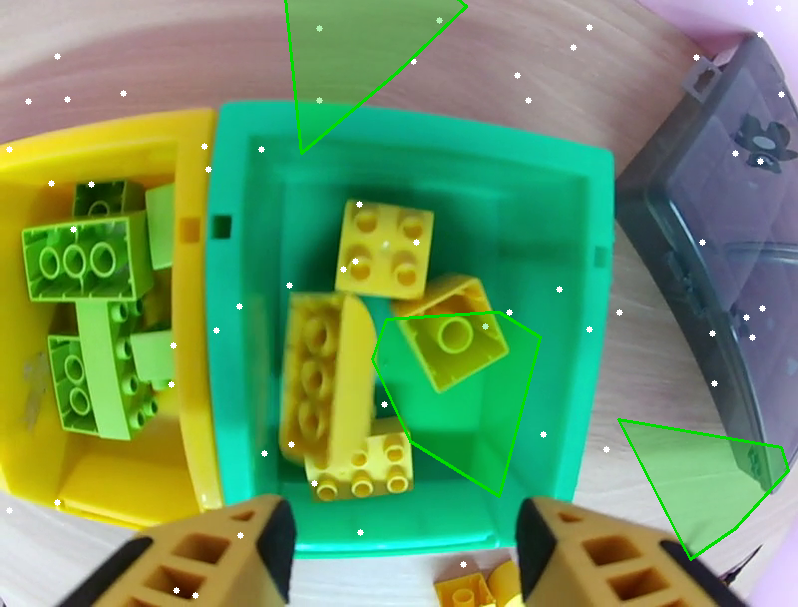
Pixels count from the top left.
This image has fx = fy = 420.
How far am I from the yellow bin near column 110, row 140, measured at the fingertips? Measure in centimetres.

roughly 13.2 centimetres

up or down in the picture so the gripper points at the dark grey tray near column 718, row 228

up

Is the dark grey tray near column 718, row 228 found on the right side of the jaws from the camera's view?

yes

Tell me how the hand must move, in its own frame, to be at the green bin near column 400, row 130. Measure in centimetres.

0.2 centimetres left, 7.9 centimetres up and 5.7 centimetres forward

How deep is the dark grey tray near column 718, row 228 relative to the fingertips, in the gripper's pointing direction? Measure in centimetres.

roughly 9.2 centimetres

